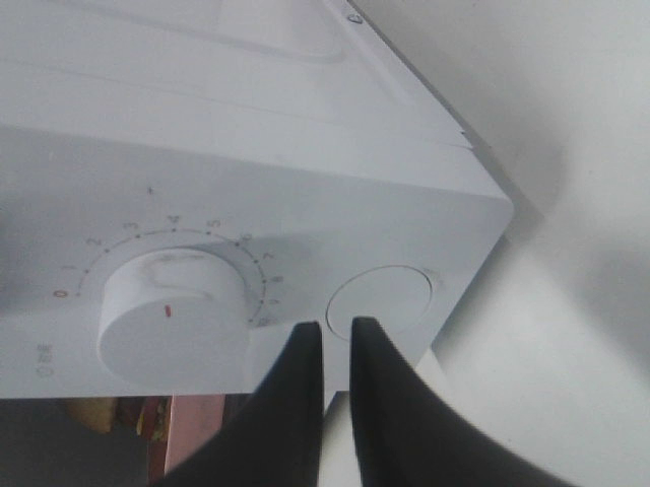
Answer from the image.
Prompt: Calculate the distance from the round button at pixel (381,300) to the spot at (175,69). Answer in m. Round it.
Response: 0.09 metres

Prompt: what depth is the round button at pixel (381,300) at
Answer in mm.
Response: 160 millimetres

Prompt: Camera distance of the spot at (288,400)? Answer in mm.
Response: 83 millimetres

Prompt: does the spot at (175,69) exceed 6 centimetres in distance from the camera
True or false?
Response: True

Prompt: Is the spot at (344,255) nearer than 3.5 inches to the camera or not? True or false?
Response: False

